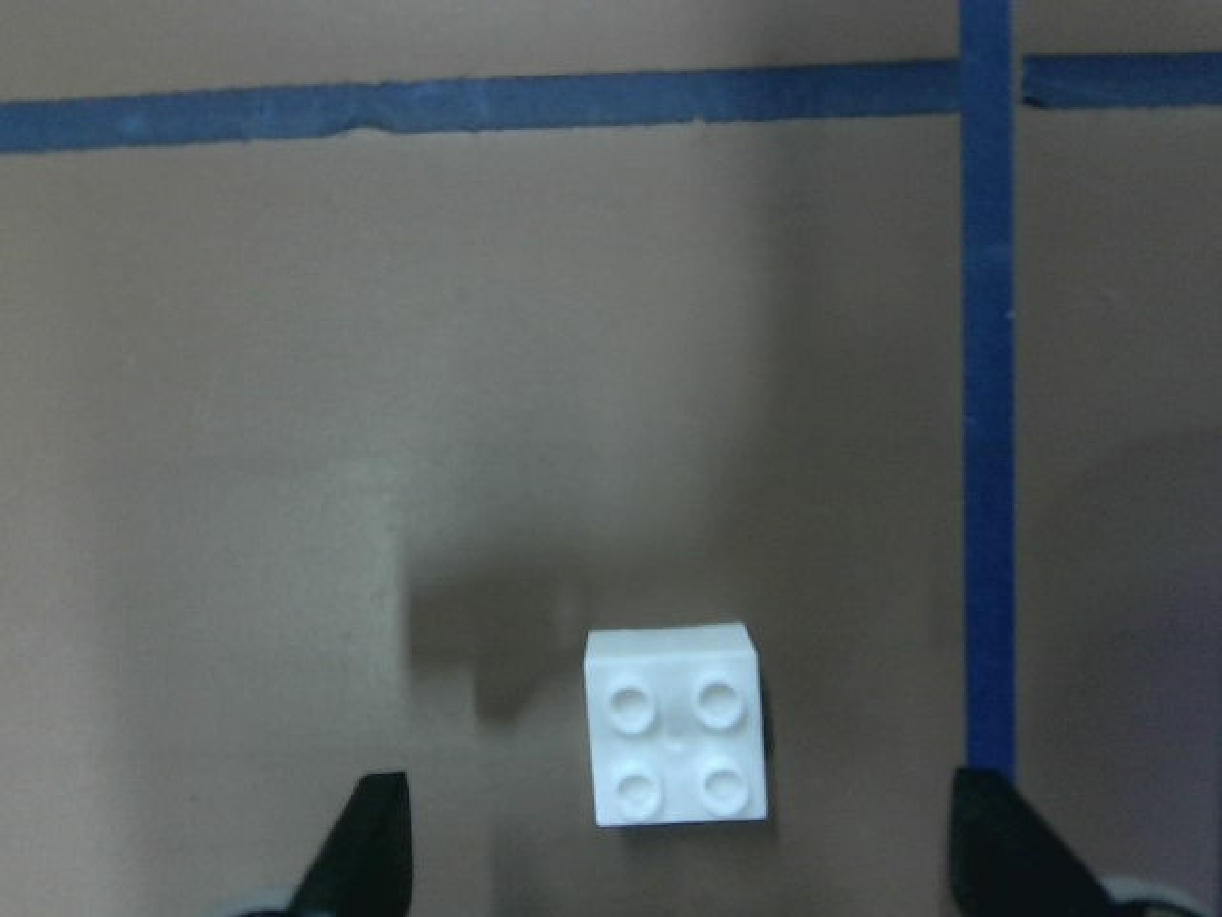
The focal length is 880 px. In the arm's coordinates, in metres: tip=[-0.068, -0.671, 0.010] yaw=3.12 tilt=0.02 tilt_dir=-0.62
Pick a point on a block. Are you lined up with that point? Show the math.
Block: pixel (673, 692)
Going straight down, the gripper lands at: (684, 778)
Offset right in the image ≈ -0.002 m
Offset up in the image ≈ 0.017 m
Image right, in the arm's axes = (cos(yaw), sin(yaw)) = (cos(3.12), sin(3.12)) = (-1.000, 0.022)
Image up, in the arm's axes = (-sin(yaw), cos(yaw)) = (-0.022, -1.000)
Move = offset right × image right + offset up × image up = -0.002 × (-1.000, 0.022) + 0.017 × (-0.022, -1.000) = (0.002, -0.017) m
Target = tip + move = (-0.068, -0.671) + (0.002, -0.017) = (-0.066, -0.688) m
Length of the move = √(0.002² + (-0.017)²) = 0.017 m
Lined up (within 0.02 m)? 0.017 < 0.02, so yes
